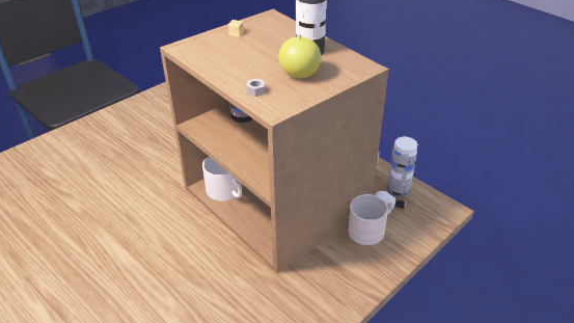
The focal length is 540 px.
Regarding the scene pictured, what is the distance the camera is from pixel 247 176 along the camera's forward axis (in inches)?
44.17

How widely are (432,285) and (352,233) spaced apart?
44.90 inches

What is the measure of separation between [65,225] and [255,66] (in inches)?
23.91

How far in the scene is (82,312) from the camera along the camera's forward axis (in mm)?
1118

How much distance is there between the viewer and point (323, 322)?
108.4cm

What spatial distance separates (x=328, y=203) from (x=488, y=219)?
5.263 feet

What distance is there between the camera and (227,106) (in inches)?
51.96

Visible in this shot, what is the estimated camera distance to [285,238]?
1134 mm

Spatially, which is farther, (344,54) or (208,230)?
(208,230)

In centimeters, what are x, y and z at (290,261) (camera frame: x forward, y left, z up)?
(119.2, -0.7, -22.0)

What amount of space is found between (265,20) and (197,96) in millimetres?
233

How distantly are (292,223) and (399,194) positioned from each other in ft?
1.19

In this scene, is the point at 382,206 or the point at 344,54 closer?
the point at 344,54

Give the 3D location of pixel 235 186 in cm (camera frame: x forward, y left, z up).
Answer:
(133.0, 12.6, -6.1)

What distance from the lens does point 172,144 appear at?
153.9 centimetres

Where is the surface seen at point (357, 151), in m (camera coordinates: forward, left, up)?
(1.154, -0.152, 0.022)

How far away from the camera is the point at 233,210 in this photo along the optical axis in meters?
1.32

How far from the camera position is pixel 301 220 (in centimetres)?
114.1

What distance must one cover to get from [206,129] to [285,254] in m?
0.34

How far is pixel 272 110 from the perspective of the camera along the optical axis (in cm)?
96.6
